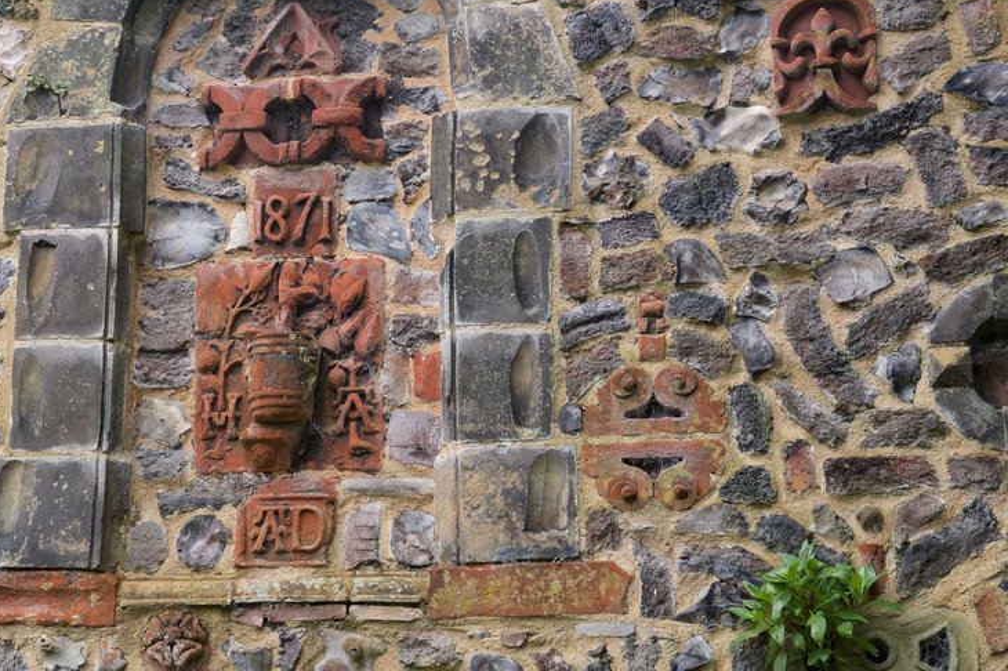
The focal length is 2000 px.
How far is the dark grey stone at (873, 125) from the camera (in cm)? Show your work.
Edges: (802, 153), (943, 107)
Real size ≈ 41.7 cm
Size in the image = √((943 − 802)² + (153 − 107)²) = 148 px
Distance = focal length × real size ÷ size in the image = 2000 × 41.7 ÷ 148 = 563.5 cm
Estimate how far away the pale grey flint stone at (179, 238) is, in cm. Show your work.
Edges: (146, 234), (225, 234)
Real size ≈ 24.2 cm
Size in the image = 225 − 146 = 79 px
Distance = focal length × real size ÷ size in the image = 2000 × 24.2 ÷ 79 = 612.7 cm
